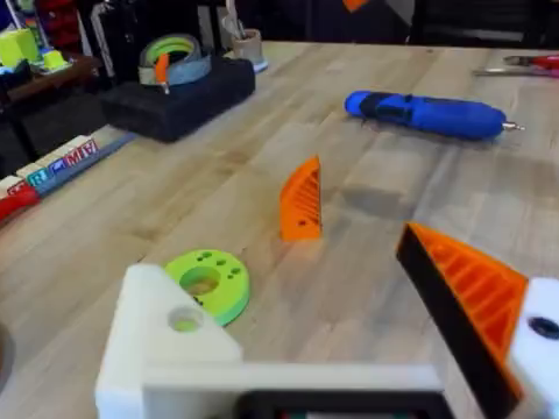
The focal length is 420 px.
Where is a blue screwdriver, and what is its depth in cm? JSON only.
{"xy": [468, 120], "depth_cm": 52.4}
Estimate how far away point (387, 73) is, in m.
0.77
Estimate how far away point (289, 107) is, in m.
0.71
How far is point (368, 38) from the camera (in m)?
1.78
